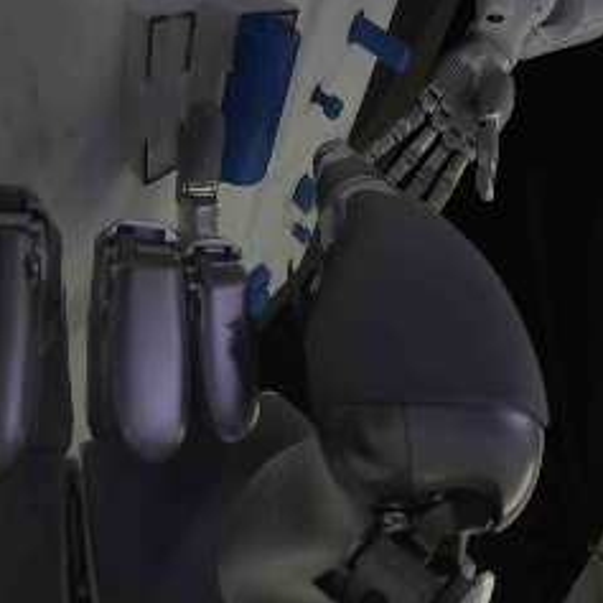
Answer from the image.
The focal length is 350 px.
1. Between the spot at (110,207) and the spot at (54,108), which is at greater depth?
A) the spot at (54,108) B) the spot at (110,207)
B
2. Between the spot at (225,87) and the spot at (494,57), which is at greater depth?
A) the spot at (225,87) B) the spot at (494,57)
B
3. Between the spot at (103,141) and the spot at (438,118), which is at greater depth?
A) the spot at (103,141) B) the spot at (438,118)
B
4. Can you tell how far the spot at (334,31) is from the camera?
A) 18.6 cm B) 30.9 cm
A
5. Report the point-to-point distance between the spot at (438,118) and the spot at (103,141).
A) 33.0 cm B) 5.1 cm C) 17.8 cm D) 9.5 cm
A
